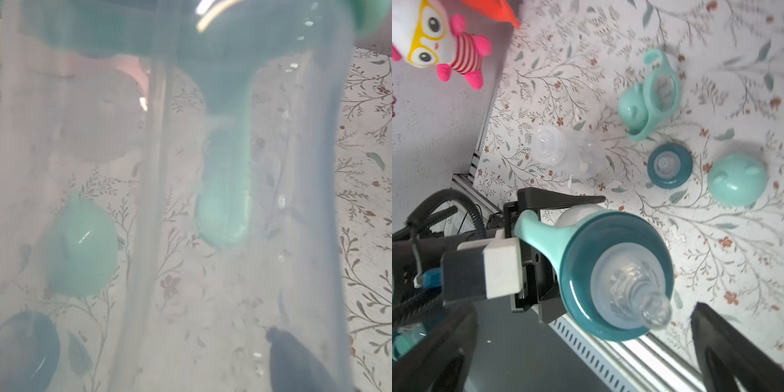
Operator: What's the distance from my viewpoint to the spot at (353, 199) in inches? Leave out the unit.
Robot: 15.1
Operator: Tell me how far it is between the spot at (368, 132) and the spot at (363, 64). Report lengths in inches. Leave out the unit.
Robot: 6.3
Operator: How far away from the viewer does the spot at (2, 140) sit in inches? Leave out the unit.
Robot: 12.8
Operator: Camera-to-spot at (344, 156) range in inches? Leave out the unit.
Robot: 16.5
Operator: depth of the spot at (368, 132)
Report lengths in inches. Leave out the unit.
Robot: 17.8
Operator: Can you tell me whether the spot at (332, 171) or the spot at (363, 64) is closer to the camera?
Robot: spot at (332, 171)
